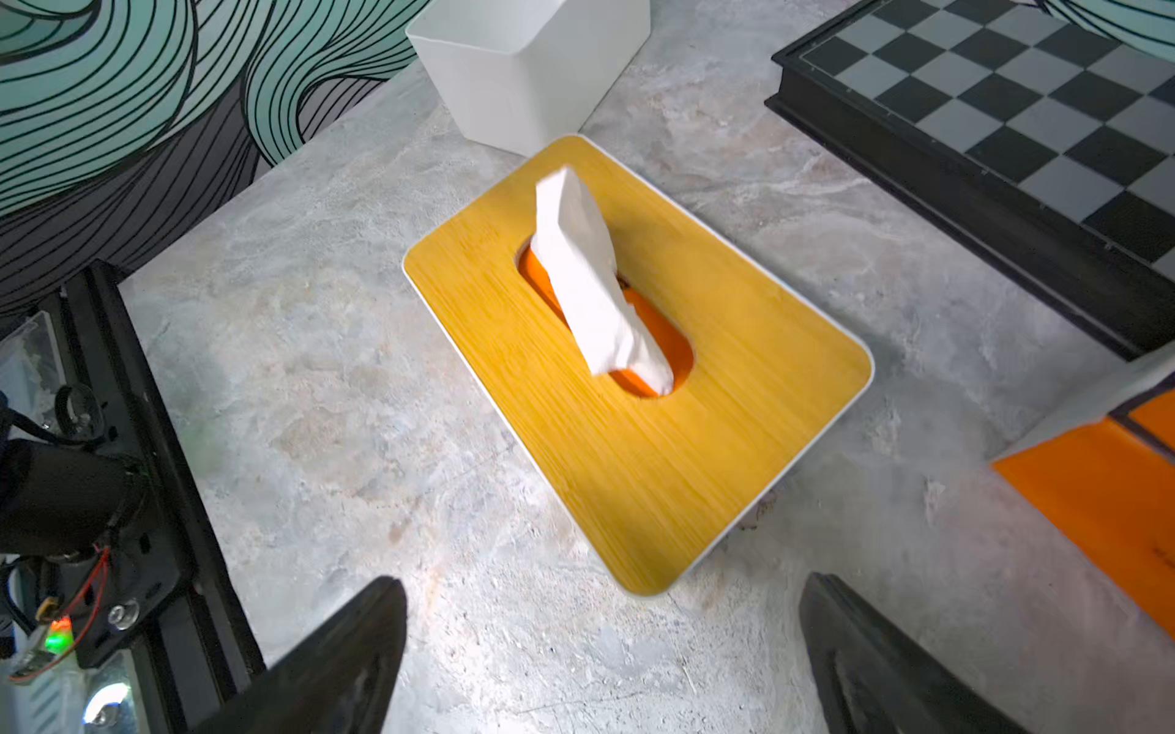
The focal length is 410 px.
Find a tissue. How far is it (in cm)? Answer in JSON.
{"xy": [573, 251], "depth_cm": 13.5}
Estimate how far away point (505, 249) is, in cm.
22.1
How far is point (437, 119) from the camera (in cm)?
45.0
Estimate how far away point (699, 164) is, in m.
0.338
